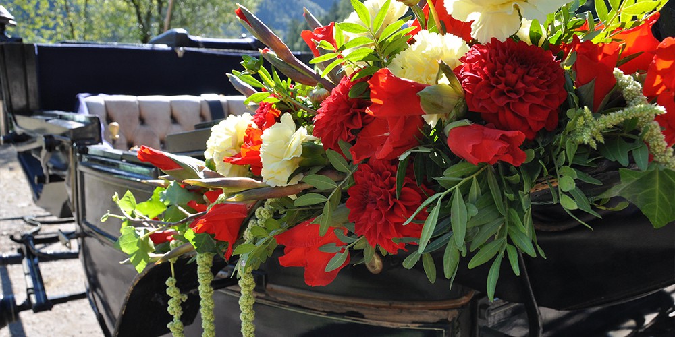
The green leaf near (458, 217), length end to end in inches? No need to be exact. 2 in
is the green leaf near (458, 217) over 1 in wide no
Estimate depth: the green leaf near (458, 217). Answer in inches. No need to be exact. 29 in
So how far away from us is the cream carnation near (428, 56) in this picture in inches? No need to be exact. 31 in
